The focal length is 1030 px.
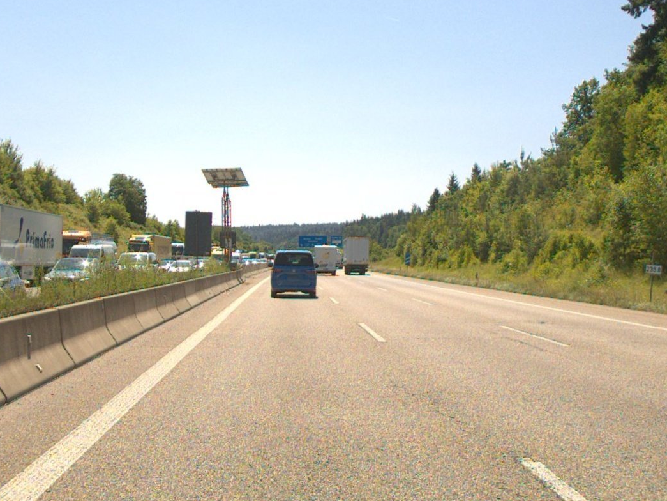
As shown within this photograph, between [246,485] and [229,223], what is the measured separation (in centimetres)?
6135

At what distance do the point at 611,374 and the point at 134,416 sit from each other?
715 cm

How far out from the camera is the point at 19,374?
11376mm

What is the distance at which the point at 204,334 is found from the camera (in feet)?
66.4

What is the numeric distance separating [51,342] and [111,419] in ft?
13.2

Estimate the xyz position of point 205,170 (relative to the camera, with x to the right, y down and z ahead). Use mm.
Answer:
(-8408, -5013, 67470)

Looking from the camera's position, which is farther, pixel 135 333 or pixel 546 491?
pixel 135 333

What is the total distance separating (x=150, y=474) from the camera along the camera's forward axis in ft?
23.6

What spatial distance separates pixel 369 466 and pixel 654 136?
71.7 metres

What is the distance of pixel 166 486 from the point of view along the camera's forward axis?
688 cm

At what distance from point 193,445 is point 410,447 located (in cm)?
176

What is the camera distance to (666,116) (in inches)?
2828

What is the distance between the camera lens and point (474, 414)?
33.7 ft

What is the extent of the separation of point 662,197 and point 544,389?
3735cm

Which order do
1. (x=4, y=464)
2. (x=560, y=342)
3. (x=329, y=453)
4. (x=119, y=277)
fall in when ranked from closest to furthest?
(x=4, y=464) < (x=329, y=453) < (x=560, y=342) < (x=119, y=277)

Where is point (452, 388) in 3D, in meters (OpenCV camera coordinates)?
(1.41, 1.56, 12.30)

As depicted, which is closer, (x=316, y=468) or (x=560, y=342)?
(x=316, y=468)

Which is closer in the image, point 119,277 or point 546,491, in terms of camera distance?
point 546,491

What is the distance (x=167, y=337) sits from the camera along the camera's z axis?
19363mm

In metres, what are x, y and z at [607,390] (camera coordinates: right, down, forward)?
(3.25, 1.58, 12.31)

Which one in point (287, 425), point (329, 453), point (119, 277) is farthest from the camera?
point (119, 277)

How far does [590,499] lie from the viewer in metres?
6.68

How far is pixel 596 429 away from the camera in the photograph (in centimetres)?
941
